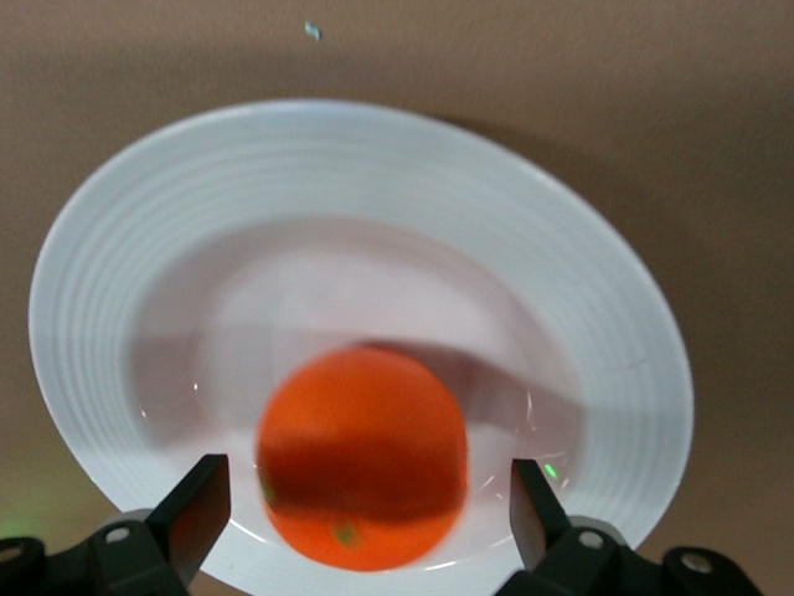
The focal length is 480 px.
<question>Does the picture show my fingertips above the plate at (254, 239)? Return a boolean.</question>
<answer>False</answer>
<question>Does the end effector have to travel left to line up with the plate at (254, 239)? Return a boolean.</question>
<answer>True</answer>
